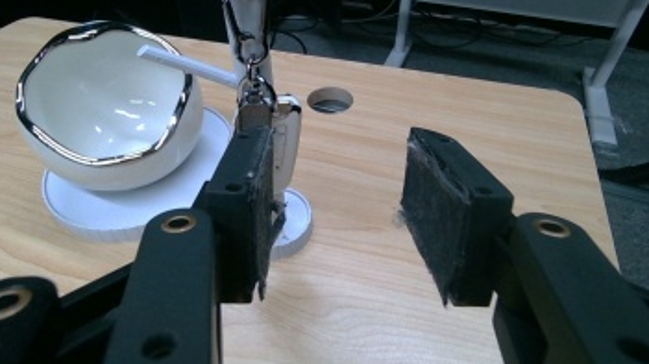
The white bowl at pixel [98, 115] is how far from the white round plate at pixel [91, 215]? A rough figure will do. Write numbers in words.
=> Nine centimetres.
